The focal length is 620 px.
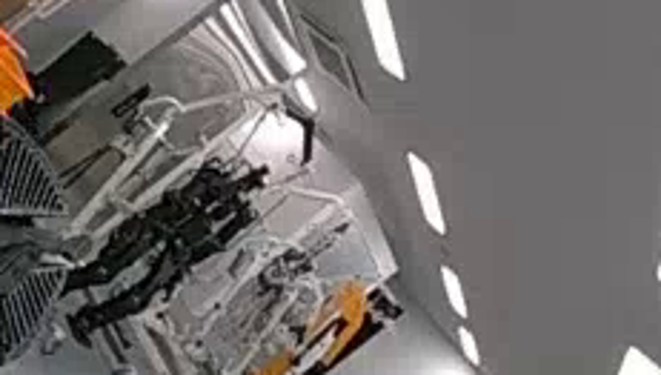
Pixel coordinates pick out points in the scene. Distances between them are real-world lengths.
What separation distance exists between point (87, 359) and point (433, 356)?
555.6 centimetres

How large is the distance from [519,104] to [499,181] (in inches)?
39.51

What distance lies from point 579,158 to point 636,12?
1134mm

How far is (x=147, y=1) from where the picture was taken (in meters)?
5.41

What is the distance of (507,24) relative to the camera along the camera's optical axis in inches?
128.84

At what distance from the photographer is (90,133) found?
488.3 centimetres

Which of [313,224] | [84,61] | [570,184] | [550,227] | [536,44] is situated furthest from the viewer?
[313,224]

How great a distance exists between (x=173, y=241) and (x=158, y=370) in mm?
1190

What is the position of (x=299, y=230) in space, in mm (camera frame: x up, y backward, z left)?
(-467, -6658, 357)

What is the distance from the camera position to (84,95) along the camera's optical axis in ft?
15.97

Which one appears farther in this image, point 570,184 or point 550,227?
point 550,227

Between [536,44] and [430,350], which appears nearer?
[536,44]

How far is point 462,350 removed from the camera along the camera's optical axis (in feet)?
26.05

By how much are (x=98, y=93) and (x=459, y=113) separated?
278.1 cm

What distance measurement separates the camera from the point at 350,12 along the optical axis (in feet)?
15.93

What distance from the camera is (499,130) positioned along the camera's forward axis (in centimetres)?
409.5

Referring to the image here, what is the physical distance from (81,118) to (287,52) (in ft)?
6.85

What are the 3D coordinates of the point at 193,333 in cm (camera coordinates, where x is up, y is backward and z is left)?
(-124.5, -512.7, 117.7)

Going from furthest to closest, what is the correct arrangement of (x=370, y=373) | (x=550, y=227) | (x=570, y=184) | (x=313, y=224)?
(x=370, y=373), (x=313, y=224), (x=550, y=227), (x=570, y=184)

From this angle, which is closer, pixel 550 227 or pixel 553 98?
pixel 553 98

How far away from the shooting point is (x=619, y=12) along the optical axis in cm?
260.4

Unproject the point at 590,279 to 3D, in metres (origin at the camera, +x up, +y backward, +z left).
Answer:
(-0.627, -4.347, -1.731)

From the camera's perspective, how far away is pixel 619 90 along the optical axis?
2.89 m
